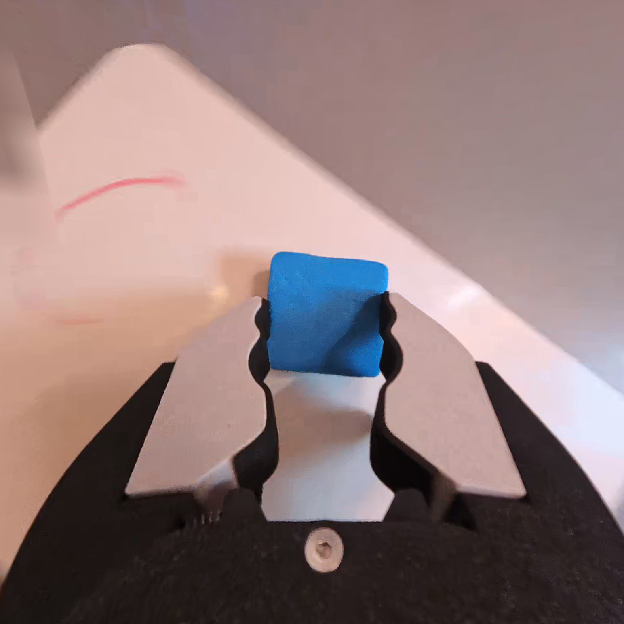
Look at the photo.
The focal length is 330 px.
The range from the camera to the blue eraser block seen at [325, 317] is 13.4 cm.
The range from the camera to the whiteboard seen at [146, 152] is 16.5 cm.
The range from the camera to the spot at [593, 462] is 14.8 cm.
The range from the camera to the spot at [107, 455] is 6.8 cm.
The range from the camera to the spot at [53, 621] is 4.6 cm.
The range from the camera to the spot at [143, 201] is 16.2 cm.
